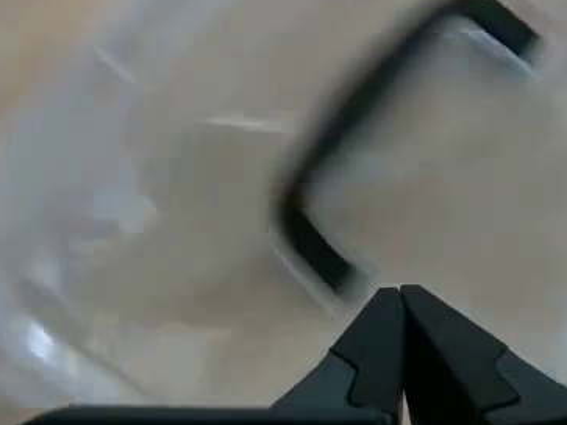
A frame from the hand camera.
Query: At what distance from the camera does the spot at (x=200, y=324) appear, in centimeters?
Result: 16.4 centimeters
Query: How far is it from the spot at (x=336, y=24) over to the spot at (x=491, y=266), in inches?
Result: 3.9 inches
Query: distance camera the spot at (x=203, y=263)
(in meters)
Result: 0.162 meters
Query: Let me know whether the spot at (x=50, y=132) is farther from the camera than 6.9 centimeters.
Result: yes
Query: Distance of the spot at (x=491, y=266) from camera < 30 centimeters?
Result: yes
